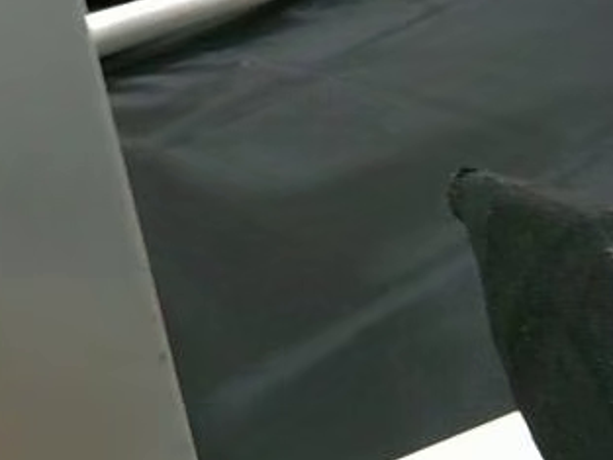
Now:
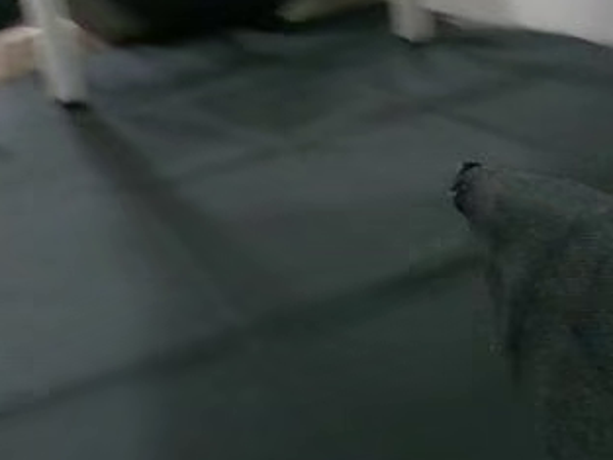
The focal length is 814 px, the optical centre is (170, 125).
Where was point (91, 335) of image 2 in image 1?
out of view
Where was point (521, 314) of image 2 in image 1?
on the gripper
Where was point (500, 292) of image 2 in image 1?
on the gripper
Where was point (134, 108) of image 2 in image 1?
out of view
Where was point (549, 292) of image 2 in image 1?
on the gripper
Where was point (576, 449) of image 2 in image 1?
on the gripper
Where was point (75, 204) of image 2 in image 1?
out of view
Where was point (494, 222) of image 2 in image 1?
on the gripper
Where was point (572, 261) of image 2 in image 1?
on the gripper
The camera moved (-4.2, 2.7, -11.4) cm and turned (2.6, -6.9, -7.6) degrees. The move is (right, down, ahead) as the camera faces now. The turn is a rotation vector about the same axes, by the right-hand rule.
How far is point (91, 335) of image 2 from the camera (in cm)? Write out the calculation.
In image 1: out of view, so can't triangulate
Depth by eye ≈ 37.4 cm
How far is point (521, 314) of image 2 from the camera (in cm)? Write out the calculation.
In image 1: it moves with the camera, so can't triangulate
Depth by eye ≈ 9.1 cm
